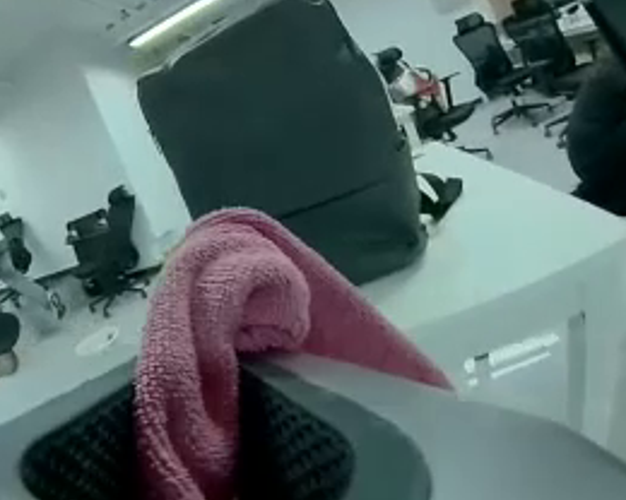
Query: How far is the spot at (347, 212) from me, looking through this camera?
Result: About 487 mm.
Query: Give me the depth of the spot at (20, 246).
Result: 3546 mm from the camera.
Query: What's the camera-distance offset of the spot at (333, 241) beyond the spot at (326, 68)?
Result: My estimate is 105 mm.
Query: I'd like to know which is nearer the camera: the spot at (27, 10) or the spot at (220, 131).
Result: That's the spot at (220, 131).
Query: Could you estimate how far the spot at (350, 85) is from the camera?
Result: The spot at (350, 85) sits about 412 mm away.
